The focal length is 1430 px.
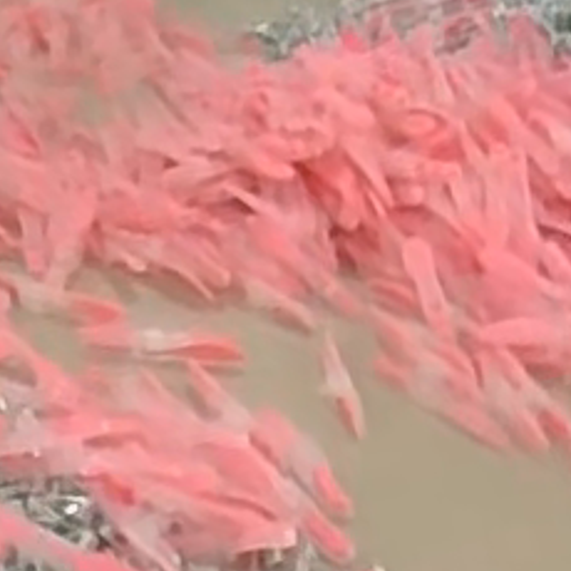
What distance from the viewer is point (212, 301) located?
2.406 ft

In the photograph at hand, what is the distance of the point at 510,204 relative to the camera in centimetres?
76.4

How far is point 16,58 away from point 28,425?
1.416 feet

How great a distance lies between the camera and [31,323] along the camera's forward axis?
27.35 inches

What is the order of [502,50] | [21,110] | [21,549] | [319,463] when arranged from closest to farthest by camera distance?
1. [21,549]
2. [319,463]
3. [21,110]
4. [502,50]

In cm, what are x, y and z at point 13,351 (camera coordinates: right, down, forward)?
(-12.4, 3.0, 64.8)

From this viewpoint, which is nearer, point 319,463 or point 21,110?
point 319,463

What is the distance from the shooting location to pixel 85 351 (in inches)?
26.38

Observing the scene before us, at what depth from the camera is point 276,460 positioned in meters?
0.613

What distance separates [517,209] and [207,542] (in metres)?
0.287

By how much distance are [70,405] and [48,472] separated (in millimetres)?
41

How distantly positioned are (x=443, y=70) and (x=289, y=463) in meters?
0.334

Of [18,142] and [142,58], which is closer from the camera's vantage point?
[18,142]

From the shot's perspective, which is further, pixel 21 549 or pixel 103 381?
pixel 103 381

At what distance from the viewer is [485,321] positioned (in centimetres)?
72.1

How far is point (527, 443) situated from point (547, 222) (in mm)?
172

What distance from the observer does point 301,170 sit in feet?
2.661

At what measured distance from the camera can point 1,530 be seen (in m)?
0.529

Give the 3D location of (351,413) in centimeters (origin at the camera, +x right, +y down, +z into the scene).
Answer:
(2.9, 5.8, 64.6)

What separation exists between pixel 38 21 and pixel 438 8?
11.10 inches

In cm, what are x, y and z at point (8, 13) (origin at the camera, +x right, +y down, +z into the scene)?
(-19.7, -19.4, 101.5)

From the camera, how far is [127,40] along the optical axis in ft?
3.293

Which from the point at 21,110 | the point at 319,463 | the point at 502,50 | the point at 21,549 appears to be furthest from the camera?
the point at 502,50
